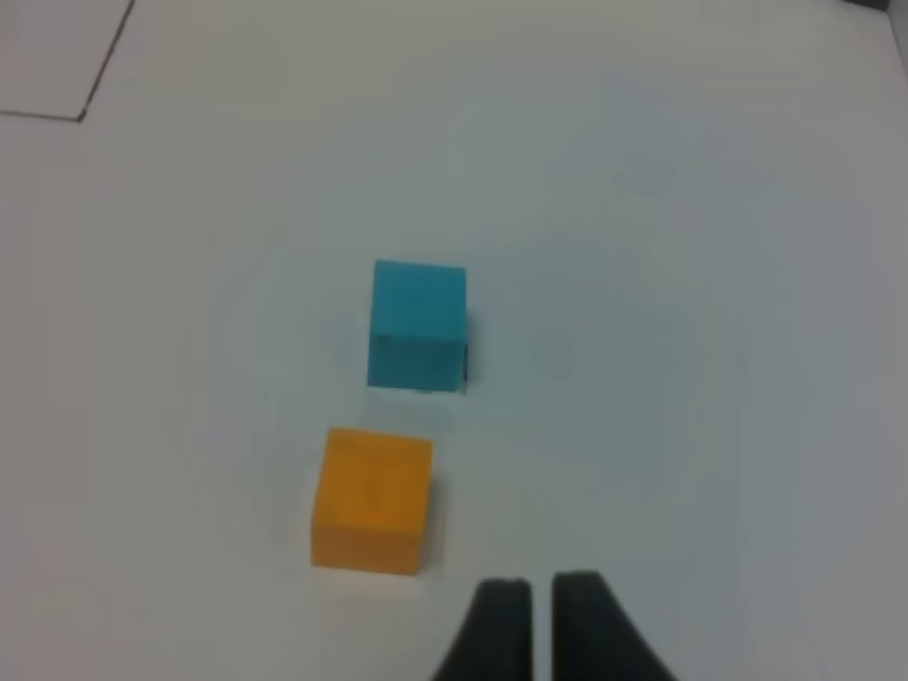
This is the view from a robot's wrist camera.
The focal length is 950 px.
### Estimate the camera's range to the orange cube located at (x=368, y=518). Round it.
34cm

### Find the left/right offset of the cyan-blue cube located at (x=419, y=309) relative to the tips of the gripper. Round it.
Left: 4cm

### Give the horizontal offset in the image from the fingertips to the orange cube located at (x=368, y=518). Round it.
Left: 5cm

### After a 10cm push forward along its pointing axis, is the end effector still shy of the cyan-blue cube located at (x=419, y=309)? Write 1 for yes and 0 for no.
1

